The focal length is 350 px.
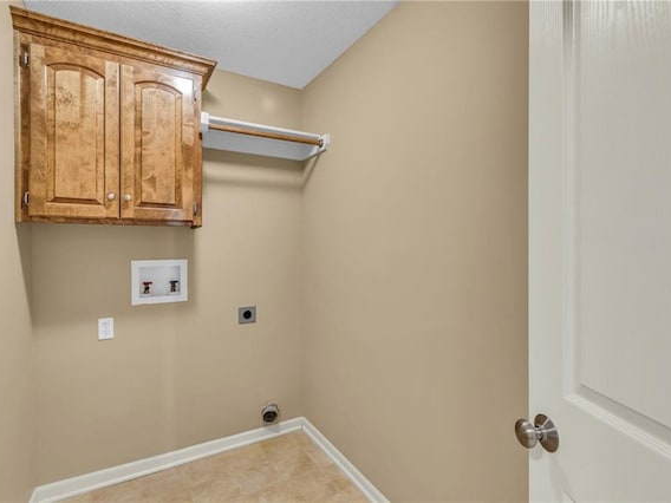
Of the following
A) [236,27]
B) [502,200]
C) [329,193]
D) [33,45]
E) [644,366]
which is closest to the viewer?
[644,366]

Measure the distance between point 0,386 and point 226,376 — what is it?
1211 millimetres

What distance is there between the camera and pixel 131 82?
5.62 ft

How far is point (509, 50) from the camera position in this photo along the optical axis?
3.92ft

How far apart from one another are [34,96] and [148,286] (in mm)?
1112

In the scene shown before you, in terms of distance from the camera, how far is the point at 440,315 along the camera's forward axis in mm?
1475

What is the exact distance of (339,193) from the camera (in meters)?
2.15

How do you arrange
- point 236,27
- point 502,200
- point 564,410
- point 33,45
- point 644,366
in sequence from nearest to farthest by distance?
point 644,366
point 564,410
point 502,200
point 33,45
point 236,27

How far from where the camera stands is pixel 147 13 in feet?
5.58

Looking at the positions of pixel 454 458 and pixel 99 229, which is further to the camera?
pixel 99 229

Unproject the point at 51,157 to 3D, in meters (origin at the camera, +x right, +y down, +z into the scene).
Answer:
(-1.31, -0.43, 1.55)

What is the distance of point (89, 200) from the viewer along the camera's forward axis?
1.63 meters

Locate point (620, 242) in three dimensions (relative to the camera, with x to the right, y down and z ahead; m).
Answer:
(0.46, -0.01, 0.57)

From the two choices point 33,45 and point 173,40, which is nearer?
point 33,45

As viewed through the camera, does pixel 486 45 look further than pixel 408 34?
No

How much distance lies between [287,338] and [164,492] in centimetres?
113

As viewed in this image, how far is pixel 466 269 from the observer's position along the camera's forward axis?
1367 millimetres

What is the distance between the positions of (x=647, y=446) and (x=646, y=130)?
47 centimetres

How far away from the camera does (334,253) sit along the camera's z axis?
7.25ft

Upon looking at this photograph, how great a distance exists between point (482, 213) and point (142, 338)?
2017 mm

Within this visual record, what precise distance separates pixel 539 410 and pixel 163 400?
84.1 inches

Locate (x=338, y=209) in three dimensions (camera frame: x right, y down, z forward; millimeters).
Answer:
(16, -263, 2166)

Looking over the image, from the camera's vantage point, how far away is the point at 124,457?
202cm
